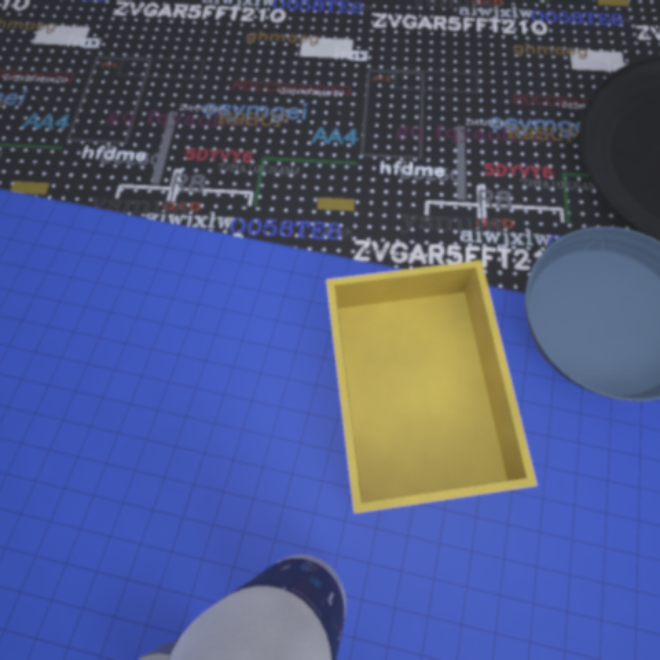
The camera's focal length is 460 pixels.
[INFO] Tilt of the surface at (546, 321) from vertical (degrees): 90°
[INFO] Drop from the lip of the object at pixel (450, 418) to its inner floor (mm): 33 mm
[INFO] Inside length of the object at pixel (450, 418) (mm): 111 mm
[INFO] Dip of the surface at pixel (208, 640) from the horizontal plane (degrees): 71°
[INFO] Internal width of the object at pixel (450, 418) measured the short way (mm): 78 mm
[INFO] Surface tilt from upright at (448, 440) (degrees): 90°
